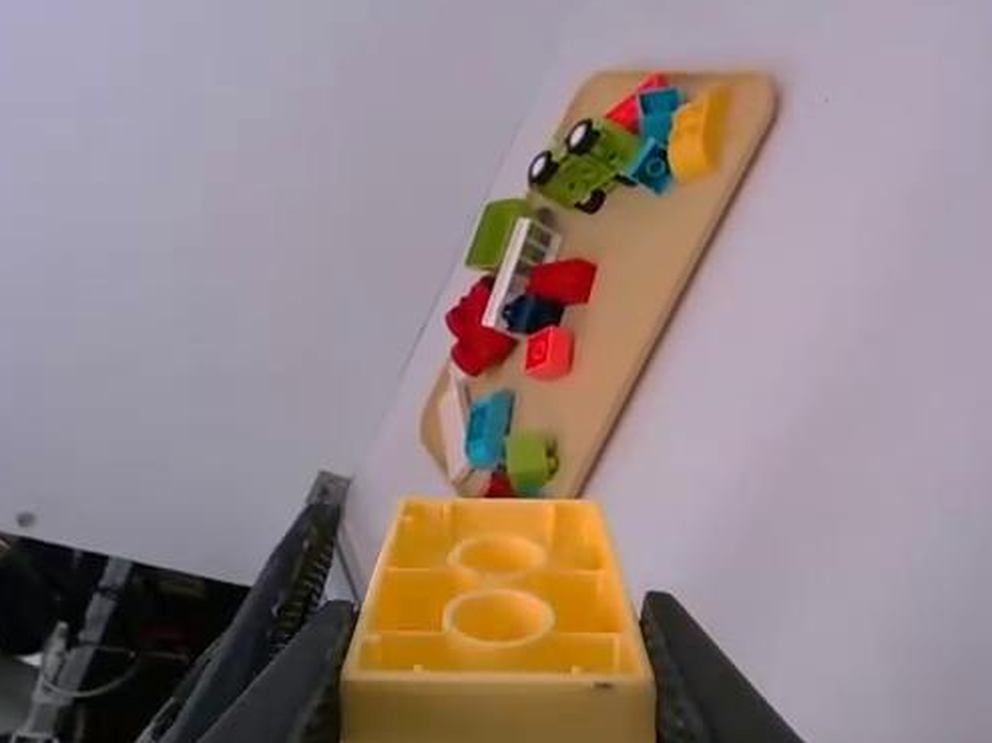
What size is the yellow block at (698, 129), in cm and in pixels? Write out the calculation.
Physical size ≈ 5.7 cm
Edges: (693, 177), (702, 95)
Size in pixels = √((702 − 693)² + (177 − 95)²) = 82 px
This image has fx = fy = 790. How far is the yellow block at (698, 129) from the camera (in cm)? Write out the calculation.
Distance from the camera = focal length × physical size ÷ size in pixels = 790 × 5.7 ÷ 82 = 54.9 cm
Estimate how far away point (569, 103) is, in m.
0.754
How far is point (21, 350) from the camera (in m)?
0.738
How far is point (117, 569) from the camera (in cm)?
174.8
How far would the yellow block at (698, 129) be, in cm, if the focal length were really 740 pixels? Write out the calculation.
Distance from the camera = focal length × physical size ÷ size in pixels = 740 × 5.7 ÷ 82 = 51.4 cm
